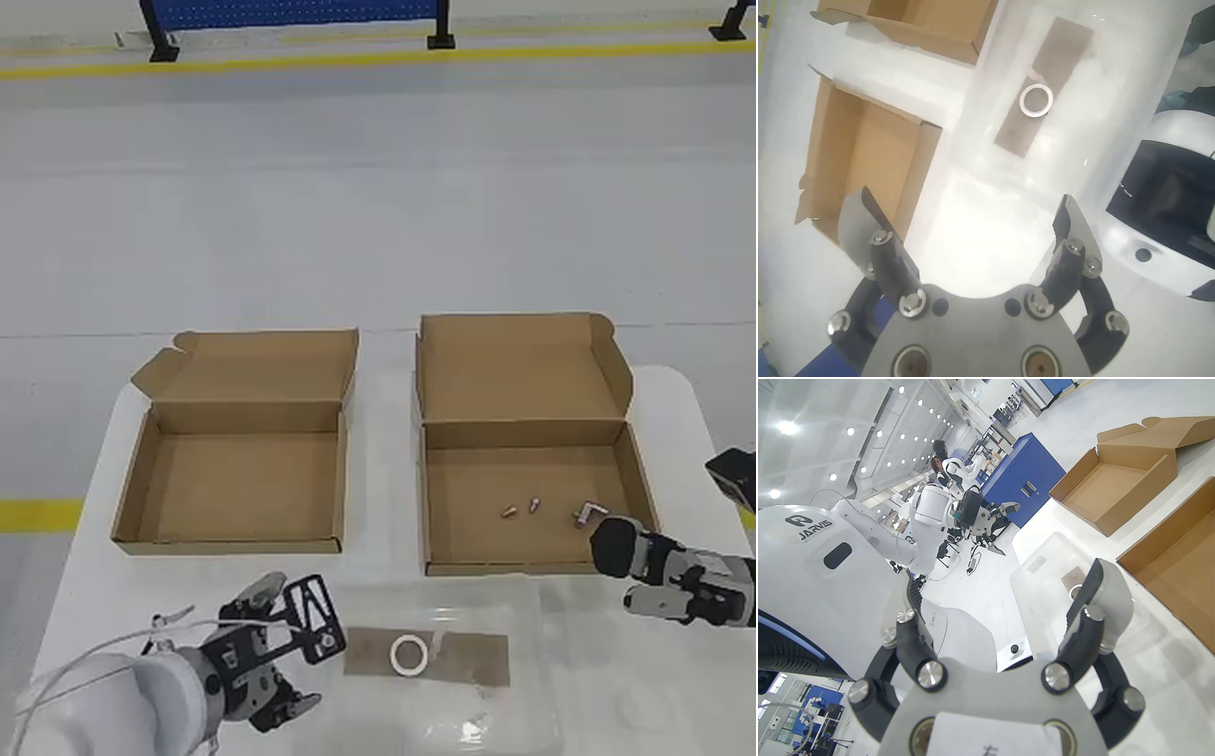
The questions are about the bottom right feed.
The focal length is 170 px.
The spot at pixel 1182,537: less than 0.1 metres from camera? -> No
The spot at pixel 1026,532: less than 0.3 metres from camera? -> No
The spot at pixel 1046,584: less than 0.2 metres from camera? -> No
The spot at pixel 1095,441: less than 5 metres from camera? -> Yes
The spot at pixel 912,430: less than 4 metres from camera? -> No
